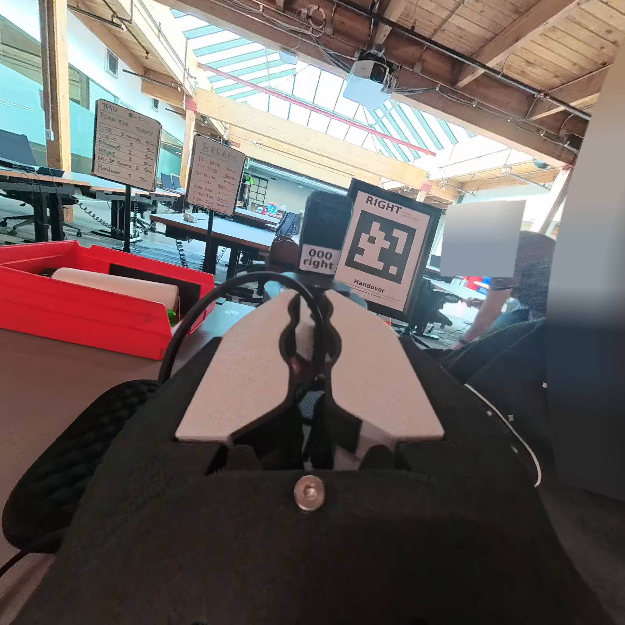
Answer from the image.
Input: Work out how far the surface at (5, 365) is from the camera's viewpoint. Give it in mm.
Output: Approximately 326 millimetres.
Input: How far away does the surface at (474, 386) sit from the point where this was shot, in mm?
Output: Approximately 318 millimetres.
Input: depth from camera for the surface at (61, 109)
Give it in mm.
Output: Approximately 3342 millimetres.
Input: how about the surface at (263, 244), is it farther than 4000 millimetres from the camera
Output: Nope.
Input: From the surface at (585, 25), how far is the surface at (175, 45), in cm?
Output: Approximately 584.2 centimetres.
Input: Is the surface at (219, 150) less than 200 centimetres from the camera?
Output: Yep.
